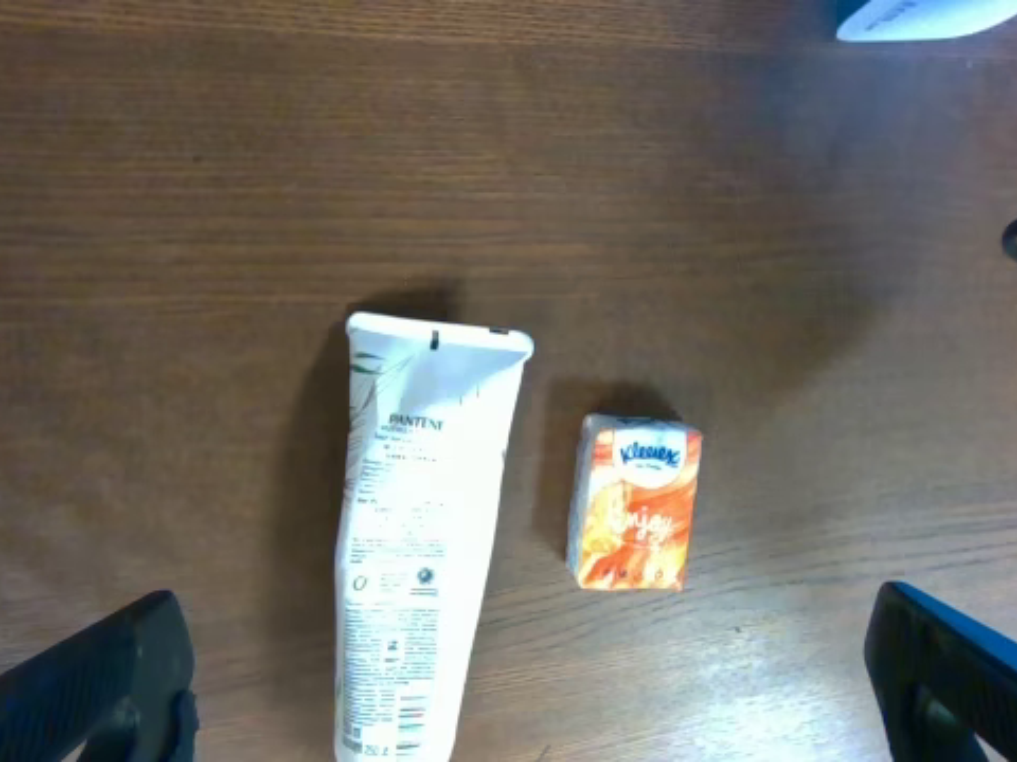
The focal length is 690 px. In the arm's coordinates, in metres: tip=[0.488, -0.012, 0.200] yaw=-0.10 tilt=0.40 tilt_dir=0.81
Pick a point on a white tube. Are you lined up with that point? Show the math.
White tube: at (435, 379)
Spot straight below the gripper: (415, 407)
Gap right in the image ~ 0.008 m
Gap up in the image ~ 0.011 m
Image right, in the arm's axes = (cos(yaw), sin(yaw)) = (cos(-0.10), sin(-0.10)) = (0.995, -0.100)
Image up, in the arm's axes = (-sin(yaw), cos(yaw)) = (0.100, 0.995)
Move = gap right * image right + gap up * image up = 0.008 * (0.995, -0.100) + 0.011 * (0.100, 0.995) = (0.009, 0.010) m
Target = tip + move = (0.488, -0.012) + (0.009, 0.010) = (0.497, -0.002) m
Distance to move = sqrt(0.009**2 + 0.010**2) = 0.013 m
Lined up (within 0.02 m)? 0.013 < 0.02, so yes
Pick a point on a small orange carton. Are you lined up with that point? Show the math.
Small orange carton: at (638, 451)
Spot straight below the gripper: (415, 407)
Gap right in the image ~ 0.096 m
Gap up in the image ~ -0.025 m
Image right, in the arm's axes = (cos(yaw), sin(yaw)) = (cos(-0.10), sin(-0.10)) = (0.995, -0.100)
Image up, in the arm's axes = (-sin(yaw), cos(yaw)) = (0.100, 0.995)
Move = gap right * image right + gap up * image up = 0.096 * (0.995, -0.100) + (-0.025) * (0.100, 0.995) = (0.093, -0.034) m
Target = tip + move = (0.488, -0.012) + (0.093, -0.034) = (0.581, -0.046) m
Distance to move = sqrt(0.093**2 + (-0.034)**2) = 0.099 m
Lined up (within 0.02 m)? 0.099 >= 0.02, so no
